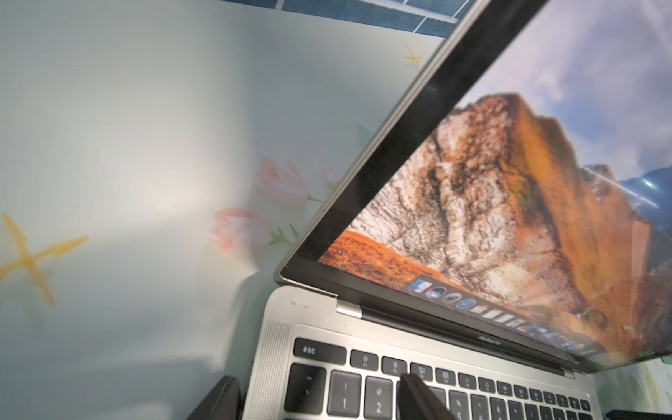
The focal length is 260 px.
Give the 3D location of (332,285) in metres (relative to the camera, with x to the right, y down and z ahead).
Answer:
(-0.002, 0.031, 0.107)

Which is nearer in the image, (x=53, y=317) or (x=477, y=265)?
(x=53, y=317)

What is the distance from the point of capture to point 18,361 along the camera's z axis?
0.212ft

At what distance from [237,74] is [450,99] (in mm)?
125

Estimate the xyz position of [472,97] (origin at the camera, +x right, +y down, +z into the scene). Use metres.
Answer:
(0.033, -0.025, 0.068)

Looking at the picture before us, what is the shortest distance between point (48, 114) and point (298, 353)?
126 millimetres

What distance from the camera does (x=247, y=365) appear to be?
94 millimetres

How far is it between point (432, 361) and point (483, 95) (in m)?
0.117

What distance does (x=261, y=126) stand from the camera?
0.141 meters

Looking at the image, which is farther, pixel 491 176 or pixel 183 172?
pixel 183 172

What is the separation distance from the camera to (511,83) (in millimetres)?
69

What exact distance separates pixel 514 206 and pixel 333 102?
0.440 feet

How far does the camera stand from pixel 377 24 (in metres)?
0.266

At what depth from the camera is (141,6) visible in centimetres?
13.5

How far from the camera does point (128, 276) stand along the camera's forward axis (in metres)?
0.085

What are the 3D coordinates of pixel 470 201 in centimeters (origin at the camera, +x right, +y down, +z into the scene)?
(4.2, -0.2, 8.4)

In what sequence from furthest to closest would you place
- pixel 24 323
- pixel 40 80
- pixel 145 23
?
pixel 145 23, pixel 40 80, pixel 24 323

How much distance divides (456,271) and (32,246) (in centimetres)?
15.0

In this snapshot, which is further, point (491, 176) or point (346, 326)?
point (346, 326)

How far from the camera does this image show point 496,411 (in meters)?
0.142

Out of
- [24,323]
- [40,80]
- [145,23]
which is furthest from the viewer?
[145,23]

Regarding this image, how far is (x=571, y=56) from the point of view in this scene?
0.222 feet

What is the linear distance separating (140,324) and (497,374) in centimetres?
18.8
